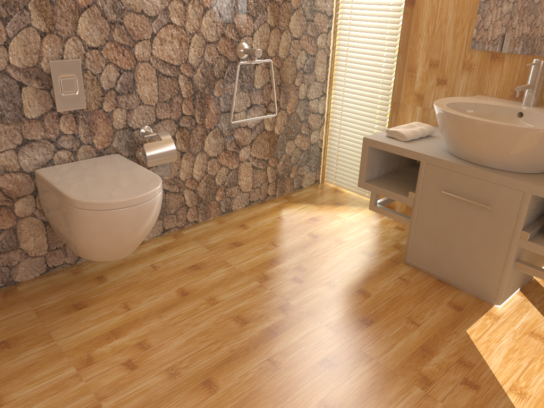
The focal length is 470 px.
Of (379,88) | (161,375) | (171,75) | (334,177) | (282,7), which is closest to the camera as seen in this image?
(161,375)

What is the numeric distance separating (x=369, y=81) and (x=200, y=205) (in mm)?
1235

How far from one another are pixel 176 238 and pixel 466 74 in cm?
171

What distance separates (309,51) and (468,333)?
1.78 metres

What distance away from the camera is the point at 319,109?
3013mm

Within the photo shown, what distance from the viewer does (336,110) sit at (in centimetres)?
307

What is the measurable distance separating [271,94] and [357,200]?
90 cm

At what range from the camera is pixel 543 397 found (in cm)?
157

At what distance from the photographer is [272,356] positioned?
171 cm

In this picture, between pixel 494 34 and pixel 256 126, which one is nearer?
pixel 494 34

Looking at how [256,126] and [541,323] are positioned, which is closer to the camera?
[541,323]

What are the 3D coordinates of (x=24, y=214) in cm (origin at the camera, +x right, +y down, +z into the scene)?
(-103, 5, 196)

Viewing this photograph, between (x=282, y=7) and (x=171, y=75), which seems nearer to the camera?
(x=171, y=75)

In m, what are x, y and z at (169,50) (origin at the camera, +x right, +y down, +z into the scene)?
(-0.47, -0.71, 2.17)

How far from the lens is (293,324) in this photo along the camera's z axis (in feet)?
6.17

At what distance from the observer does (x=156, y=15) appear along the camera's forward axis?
6.81 feet

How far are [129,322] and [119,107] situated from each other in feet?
3.06

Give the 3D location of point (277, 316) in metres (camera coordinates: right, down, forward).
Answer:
(0.02, 0.46, 1.92)

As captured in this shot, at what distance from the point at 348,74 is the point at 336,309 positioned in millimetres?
1579

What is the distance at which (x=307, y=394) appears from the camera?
1.55m

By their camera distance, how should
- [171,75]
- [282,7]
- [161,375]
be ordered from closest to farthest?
[161,375] → [171,75] → [282,7]

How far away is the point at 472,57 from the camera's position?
233cm

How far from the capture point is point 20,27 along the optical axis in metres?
1.74
